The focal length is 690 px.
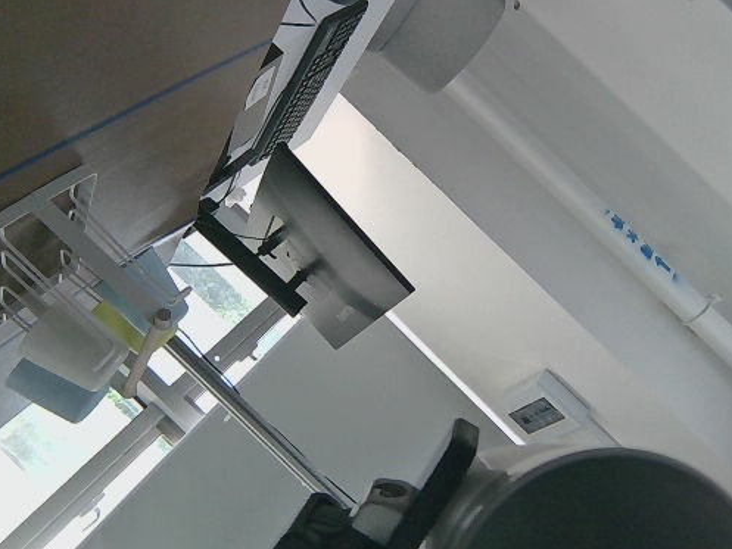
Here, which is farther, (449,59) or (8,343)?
(449,59)

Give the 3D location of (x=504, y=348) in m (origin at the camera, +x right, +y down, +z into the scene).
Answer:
(0.556, 0.295, 2.745)

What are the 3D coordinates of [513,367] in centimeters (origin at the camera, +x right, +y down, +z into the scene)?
(59.9, 37.7, 278.2)

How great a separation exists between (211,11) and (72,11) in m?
0.18

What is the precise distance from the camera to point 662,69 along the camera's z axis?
244.1 cm

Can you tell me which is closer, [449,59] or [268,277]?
[268,277]

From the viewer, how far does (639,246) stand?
2513 millimetres

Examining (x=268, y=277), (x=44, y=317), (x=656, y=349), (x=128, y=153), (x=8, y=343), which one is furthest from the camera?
(x=656, y=349)

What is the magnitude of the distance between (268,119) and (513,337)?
5.229ft

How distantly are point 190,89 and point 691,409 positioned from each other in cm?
231.7

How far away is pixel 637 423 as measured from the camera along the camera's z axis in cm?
256.6

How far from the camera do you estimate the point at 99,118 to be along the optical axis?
63.3 cm

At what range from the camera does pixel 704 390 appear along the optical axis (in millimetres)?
2534

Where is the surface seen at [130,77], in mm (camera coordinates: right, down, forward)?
(-213, -178, 619)

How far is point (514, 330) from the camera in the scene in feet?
8.69

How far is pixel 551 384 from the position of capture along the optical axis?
8.718 feet

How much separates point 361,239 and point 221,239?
32.8 cm

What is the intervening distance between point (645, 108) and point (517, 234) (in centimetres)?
70.8

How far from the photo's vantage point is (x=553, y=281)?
2.47 m

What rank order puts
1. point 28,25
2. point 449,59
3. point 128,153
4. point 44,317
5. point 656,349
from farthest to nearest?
point 656,349 > point 449,59 > point 128,153 > point 44,317 > point 28,25

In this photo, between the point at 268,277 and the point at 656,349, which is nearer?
the point at 268,277

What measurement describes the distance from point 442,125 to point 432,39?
0.44m

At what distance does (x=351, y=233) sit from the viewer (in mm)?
1070
